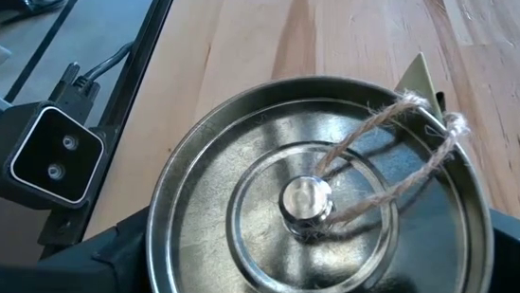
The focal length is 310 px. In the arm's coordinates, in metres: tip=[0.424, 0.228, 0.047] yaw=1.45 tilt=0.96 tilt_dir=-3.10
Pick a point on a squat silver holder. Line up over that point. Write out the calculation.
Squat silver holder: at (307, 201)
Where the gripper would land: (314, 196)
Offset right in the picture: about 0.002 m
Offset up in the picture: about -0.016 m
Picture right, in the arm's axes = (cos(yaw), sin(yaw)) = (cos(1.45), sin(1.45)) = (0.121, 0.993)
Picture up, in the arm's axes = (-sin(yaw), cos(yaw)) = (-0.993, 0.121)
Move = offset right * picture right + offset up * picture up = 0.002 * (0.121, 0.993) + (-0.016) * (-0.993, 0.121) = (0.016, 0.000) m
Goal = tip + move = (0.424, 0.228) + (0.016, 0.000) = (0.440, 0.228) m
Length of the move = sqrt(0.016^2 + 0.000^2) = 0.016 m
Lined up to begin with (within 0.02 m)? 0.016 < 0.02, so yes
